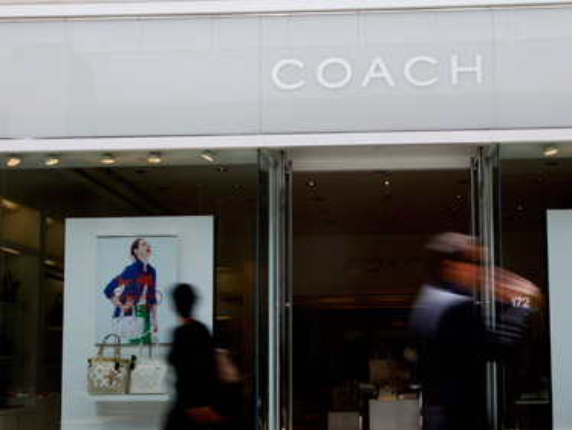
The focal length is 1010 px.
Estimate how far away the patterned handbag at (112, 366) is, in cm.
622.3
